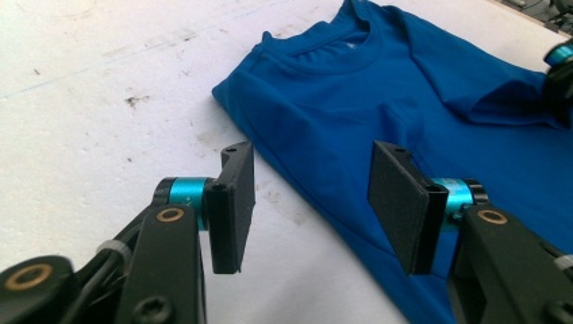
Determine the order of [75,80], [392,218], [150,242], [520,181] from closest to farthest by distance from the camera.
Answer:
[150,242] → [392,218] → [75,80] → [520,181]

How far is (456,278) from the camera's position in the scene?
7.3 centimetres

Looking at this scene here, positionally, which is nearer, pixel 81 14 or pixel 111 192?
pixel 111 192

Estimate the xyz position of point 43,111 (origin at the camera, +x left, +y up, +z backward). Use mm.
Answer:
(126, 26, -151)

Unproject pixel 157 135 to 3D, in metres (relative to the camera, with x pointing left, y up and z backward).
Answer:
(0.068, 0.014, -0.157)

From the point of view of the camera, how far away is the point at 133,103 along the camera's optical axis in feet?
0.550

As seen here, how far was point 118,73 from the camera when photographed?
7.11 inches

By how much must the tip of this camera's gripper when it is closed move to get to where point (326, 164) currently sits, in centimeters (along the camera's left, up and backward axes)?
(-1.0, 0.5, -3.2)

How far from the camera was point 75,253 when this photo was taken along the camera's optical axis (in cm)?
11.1

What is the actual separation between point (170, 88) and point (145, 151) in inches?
2.06

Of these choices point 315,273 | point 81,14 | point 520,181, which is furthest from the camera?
point 81,14

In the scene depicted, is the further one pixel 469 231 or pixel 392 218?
pixel 392 218

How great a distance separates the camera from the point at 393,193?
0.293 ft

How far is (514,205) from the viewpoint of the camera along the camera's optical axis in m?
0.176

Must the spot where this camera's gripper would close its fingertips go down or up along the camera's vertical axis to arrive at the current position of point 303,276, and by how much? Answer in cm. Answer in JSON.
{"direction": "down", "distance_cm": 4.3}

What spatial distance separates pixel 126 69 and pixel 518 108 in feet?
0.969

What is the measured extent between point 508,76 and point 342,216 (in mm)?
229

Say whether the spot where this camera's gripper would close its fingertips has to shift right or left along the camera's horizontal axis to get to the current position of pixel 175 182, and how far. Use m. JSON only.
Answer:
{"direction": "left", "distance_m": 0.042}

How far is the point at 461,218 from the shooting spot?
0.075 metres

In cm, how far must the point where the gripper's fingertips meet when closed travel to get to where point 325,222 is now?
4.0

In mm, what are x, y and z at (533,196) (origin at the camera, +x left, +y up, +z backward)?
(-158, -23, -185)

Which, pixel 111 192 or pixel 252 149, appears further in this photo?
pixel 111 192

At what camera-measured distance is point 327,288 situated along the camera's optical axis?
0.124 meters

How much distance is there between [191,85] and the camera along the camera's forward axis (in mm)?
187

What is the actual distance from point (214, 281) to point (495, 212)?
0.322 feet

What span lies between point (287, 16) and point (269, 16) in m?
0.019

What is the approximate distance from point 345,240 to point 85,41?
0.683 ft
